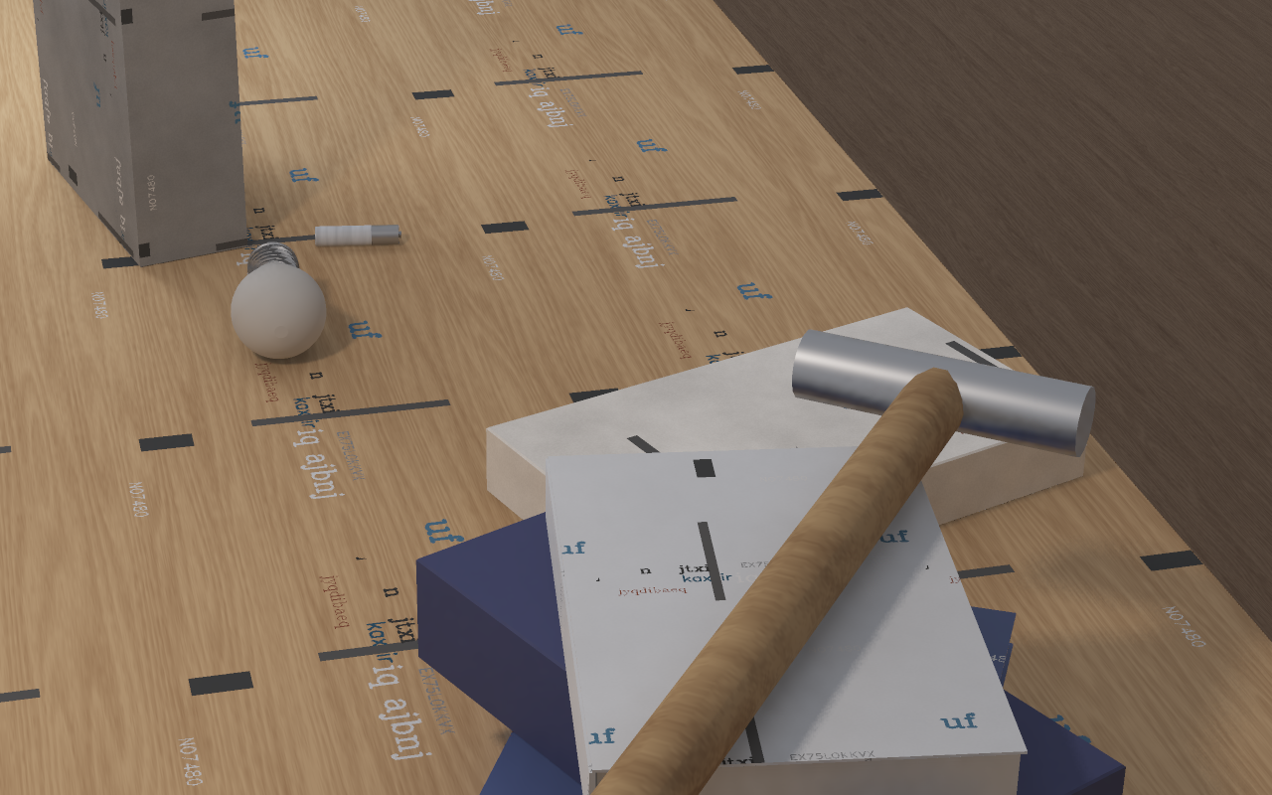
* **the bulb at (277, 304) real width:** 4.4cm.
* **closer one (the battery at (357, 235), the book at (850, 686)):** The book.
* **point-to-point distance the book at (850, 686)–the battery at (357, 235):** 61.8cm.
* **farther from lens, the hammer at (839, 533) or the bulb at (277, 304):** The bulb.
